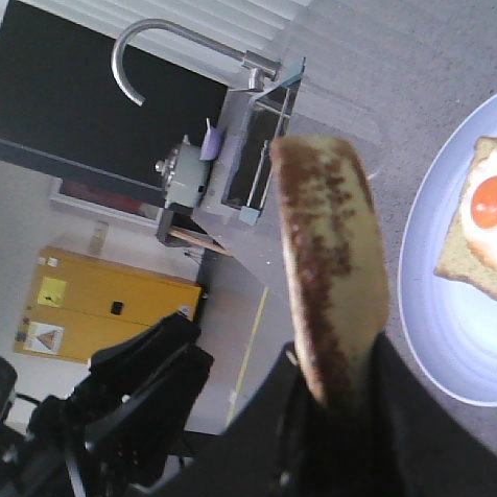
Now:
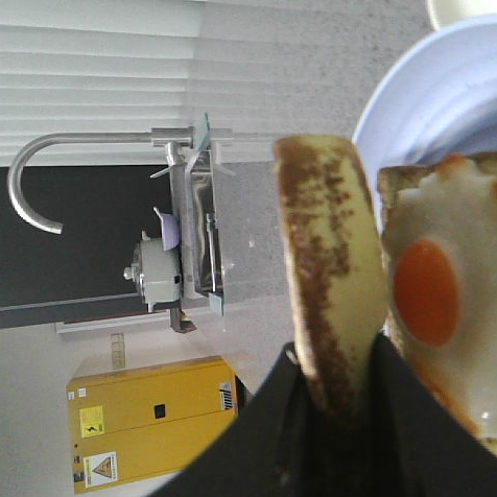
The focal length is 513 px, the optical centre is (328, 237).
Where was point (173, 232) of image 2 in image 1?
[214, 146]
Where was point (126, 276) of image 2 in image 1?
[158, 168]
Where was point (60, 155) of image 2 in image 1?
[142, 38]
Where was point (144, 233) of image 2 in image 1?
[186, 137]
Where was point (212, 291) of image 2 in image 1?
[246, 205]
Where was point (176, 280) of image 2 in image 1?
[200, 189]
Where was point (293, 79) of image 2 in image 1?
[417, 63]
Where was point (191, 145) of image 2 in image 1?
[273, 78]
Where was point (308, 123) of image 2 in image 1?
[419, 97]
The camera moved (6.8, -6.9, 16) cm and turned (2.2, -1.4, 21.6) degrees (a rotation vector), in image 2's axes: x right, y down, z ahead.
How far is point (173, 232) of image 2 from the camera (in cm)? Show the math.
In image 1: (214, 146)
Lens distortion: small
Corrected for the turn = (214, 146) rotated by (-2.2, 1.4, -21.6) degrees = (206, 212)
Disparity in x = 206 − 173 = 33 px
Pixels from centre = 206 − 328 = -122 px
Depth = (focal length × move right − pixels from centre × move ahead) / disparity = (513 × 6.8 − (-122) × 16) / 33 = (3488.4 − (-1952)) / 33 = 5440.4 / 33 = 164.9 cm
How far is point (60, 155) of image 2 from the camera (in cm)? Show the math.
In image 1: (142, 38)
Lens distortion: small
Corrected for the turn = (142, 38) rotated by (-2.2, 1.4, -21.6) degrees = (103, 140)
Disparity in x = 103 − 60 = 43 px
Pixels from centre = 103 − 328 = -225 px
Depth = (focal length × move right − pixels from centre × move ahead) / disparity = (513 × 6.8 − (-225) × 16) / 43 = (3488.4 − (-3600)) / 43 = 7088.4 / 43 = 164.8 cm
